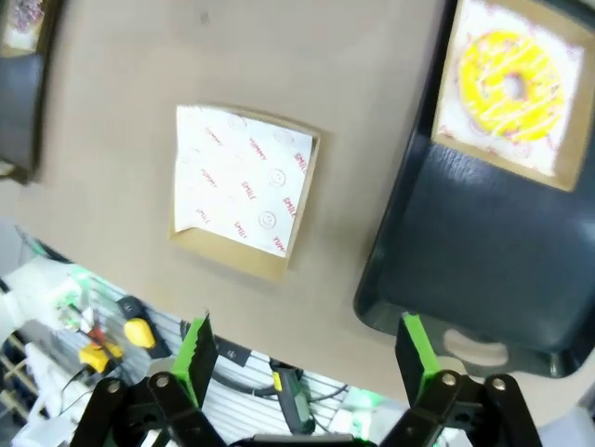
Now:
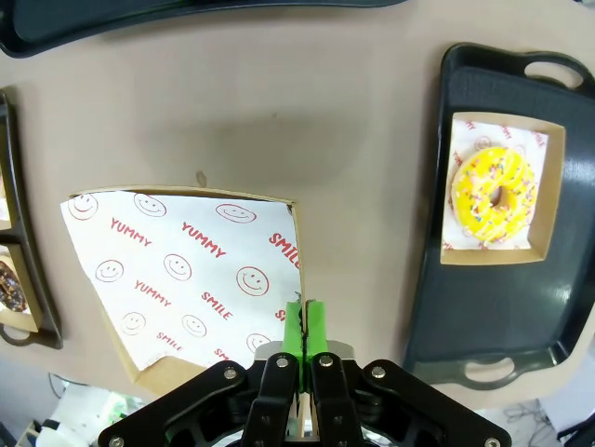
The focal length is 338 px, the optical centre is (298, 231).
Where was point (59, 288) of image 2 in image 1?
[49, 124]
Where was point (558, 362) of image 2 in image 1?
[563, 375]
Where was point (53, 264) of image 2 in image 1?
[52, 98]
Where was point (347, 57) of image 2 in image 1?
out of view
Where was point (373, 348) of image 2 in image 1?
[336, 261]
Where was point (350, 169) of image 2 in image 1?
[348, 26]
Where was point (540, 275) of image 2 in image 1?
[562, 232]
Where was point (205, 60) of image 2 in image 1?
out of view
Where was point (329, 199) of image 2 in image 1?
[319, 52]
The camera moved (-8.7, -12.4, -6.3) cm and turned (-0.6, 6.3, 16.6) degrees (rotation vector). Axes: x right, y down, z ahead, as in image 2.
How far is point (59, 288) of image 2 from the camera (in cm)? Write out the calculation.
Same point in image 1: (49, 124)
Lens distortion: too large to triangulate
Depth ≈ 39.6 cm
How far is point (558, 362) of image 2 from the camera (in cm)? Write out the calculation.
Same point in image 1: (563, 375)
Lens distortion: too large to triangulate
Depth ≈ 37.3 cm
